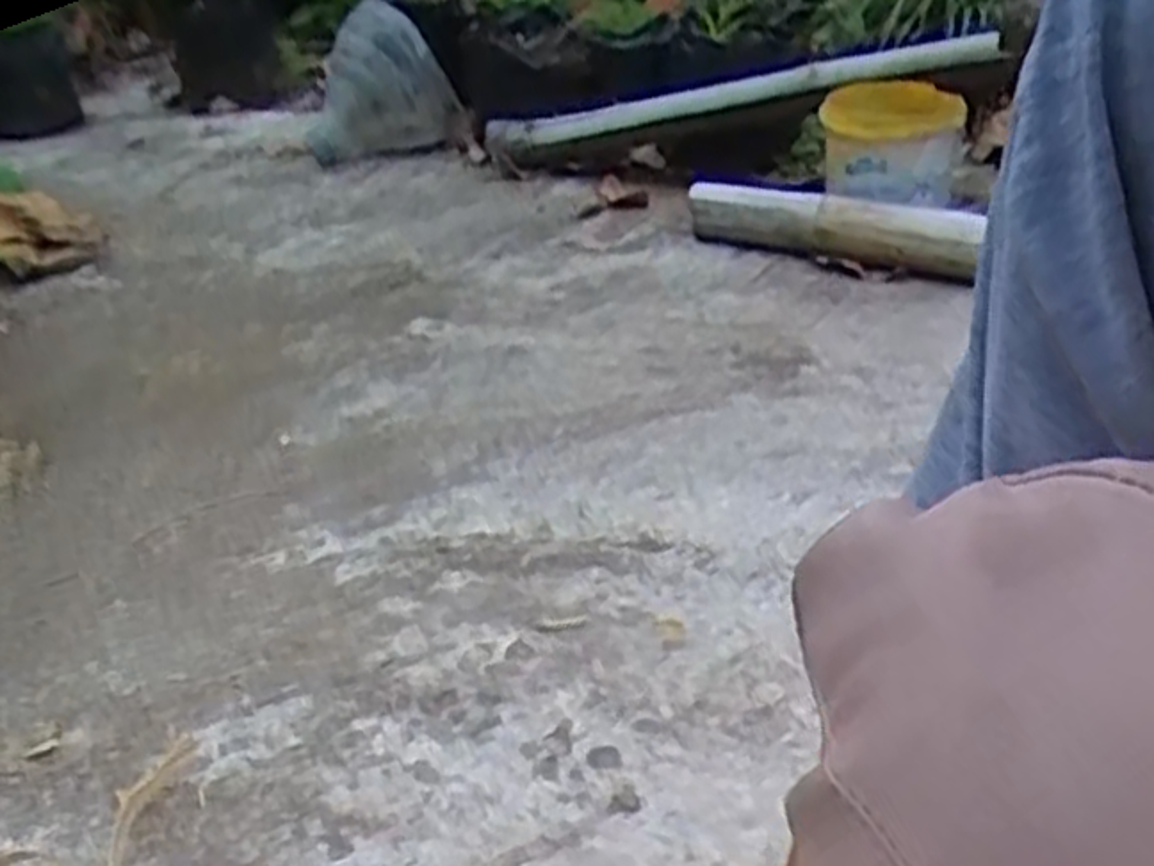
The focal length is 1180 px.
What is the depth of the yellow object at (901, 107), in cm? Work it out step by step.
Edges: (819, 114), (966, 106)
True size ≈ 18.2 cm
Size in the image = √((966 - 819)² + (114 - 106)²) = 147 px
Distance = focal length · true size / size in the image = 1180 · 18.2 / 147 = 146.1 cm
